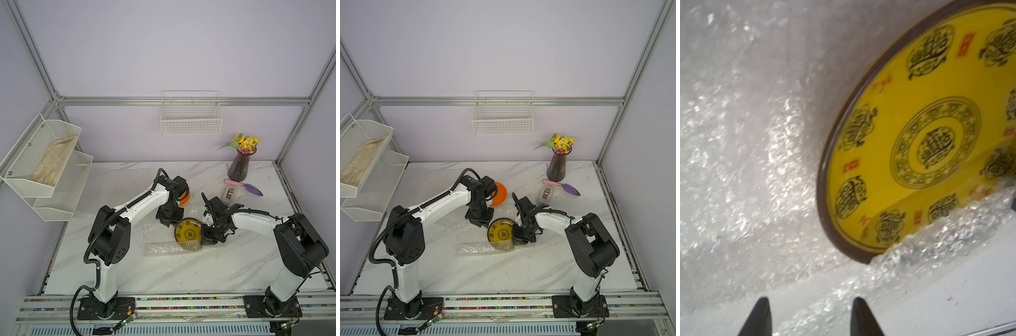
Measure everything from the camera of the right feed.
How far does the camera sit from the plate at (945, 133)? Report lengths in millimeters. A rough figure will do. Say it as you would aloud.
one hundred sixty-nine millimetres
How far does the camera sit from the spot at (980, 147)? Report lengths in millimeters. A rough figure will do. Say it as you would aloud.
one hundred eighty-three millimetres
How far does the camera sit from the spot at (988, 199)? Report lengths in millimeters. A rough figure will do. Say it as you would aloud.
two hundred three millimetres
